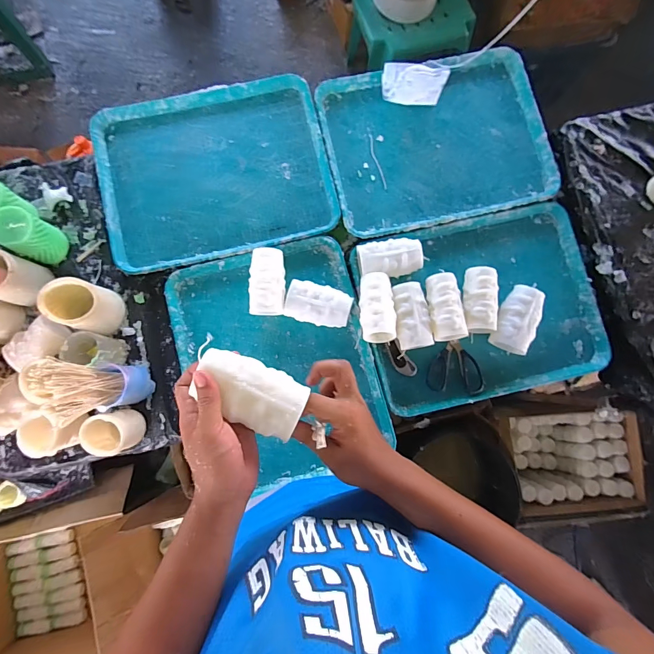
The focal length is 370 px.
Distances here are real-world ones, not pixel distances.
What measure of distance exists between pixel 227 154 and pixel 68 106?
1.25 meters

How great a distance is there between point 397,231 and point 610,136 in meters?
0.45

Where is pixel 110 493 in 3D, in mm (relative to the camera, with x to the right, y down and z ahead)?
(-644, 495, 1100)

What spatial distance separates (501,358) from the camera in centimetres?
70.3

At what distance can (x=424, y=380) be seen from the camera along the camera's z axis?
693 millimetres

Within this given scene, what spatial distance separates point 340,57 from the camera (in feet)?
5.06

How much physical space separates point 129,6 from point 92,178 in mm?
1405

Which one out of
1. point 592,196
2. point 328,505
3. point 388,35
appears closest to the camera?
point 328,505

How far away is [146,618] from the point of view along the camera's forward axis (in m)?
0.33

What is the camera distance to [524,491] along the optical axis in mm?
1130

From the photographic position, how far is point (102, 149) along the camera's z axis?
0.73 metres

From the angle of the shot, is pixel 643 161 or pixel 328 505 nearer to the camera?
pixel 328 505

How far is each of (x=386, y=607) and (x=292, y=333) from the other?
18.48 inches

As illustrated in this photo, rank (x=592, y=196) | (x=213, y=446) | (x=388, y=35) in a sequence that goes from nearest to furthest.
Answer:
(x=213, y=446) < (x=592, y=196) < (x=388, y=35)

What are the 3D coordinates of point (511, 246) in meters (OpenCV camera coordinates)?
(0.367, -0.161, 0.735)

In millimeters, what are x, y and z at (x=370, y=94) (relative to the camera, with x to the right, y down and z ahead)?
(91, -485, 770)

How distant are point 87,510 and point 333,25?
2001 mm

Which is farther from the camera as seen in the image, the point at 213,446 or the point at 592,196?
the point at 592,196

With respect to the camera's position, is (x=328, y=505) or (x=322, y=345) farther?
(x=322, y=345)

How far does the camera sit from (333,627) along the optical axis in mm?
269

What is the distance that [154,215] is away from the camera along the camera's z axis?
724 mm

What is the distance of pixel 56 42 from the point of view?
60.80 inches

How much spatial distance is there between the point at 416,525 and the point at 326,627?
16.1cm
